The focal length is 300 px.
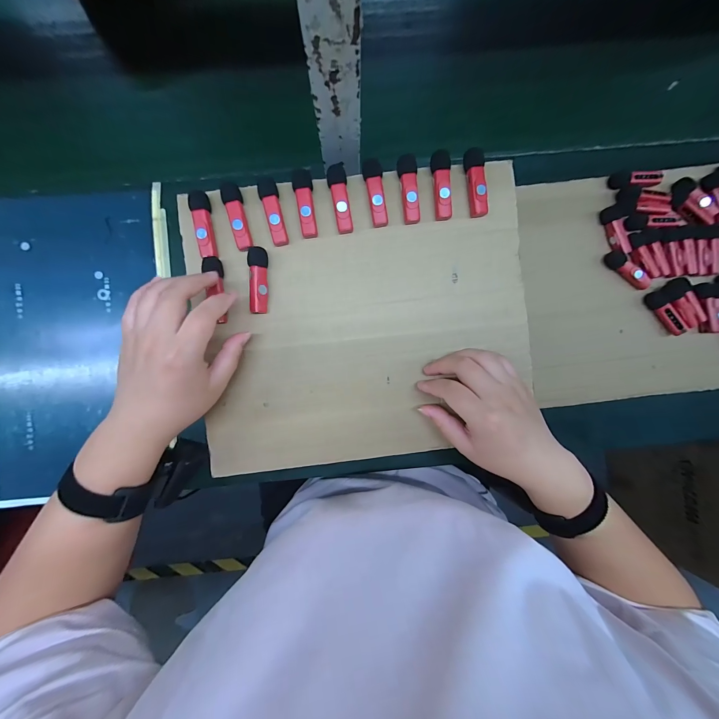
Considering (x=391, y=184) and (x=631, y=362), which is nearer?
(x=391, y=184)

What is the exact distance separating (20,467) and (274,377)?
0.383 m

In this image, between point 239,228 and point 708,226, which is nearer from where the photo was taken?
point 239,228

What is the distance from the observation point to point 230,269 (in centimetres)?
31.4

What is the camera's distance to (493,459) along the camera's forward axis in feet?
0.884

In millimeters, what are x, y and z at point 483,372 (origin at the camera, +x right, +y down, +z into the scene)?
(111, 12, 270)

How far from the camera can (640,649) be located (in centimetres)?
19.4

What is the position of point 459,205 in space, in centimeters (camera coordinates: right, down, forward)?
(10.5, -16.1, 31.7)

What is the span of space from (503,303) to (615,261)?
0.204 meters

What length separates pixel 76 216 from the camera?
39.1 cm

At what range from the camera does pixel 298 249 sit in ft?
1.029

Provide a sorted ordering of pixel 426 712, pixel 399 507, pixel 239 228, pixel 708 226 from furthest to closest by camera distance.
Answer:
pixel 708 226, pixel 239 228, pixel 399 507, pixel 426 712

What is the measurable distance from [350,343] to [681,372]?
451mm

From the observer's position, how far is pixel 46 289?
394 millimetres

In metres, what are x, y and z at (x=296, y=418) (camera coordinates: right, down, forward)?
(-0.067, 0.063, 0.321)

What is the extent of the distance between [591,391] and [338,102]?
19.75 inches

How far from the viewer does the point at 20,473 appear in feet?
1.301

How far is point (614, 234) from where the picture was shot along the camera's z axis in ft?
1.280

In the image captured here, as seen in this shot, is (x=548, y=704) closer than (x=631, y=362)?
Yes

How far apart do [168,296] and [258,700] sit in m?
0.266

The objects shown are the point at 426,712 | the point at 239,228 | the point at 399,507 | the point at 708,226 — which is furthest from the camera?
the point at 708,226

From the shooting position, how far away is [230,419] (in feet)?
1.033

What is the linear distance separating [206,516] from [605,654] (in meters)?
1.051
